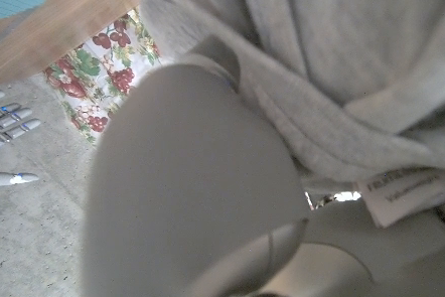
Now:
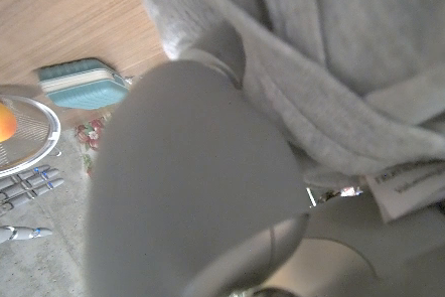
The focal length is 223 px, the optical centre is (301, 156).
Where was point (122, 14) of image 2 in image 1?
out of view
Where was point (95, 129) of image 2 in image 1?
[64, 71]
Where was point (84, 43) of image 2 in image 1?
out of view
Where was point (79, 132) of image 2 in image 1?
[48, 76]
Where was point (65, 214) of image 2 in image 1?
[60, 165]
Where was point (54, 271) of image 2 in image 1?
[64, 219]
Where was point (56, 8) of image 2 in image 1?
out of view
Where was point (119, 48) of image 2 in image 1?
out of view
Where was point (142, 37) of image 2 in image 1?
out of view
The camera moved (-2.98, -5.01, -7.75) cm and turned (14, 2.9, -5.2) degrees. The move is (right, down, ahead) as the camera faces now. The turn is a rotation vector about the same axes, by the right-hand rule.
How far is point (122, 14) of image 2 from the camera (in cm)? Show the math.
In image 1: out of view, so can't triangulate
Estimated depth ≈ 22.9 cm
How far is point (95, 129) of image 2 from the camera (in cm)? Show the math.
In image 1: (64, 71)
Lens distortion: small, but non-square pixels can throw off triangulation
Estimated depth ≈ 75.4 cm
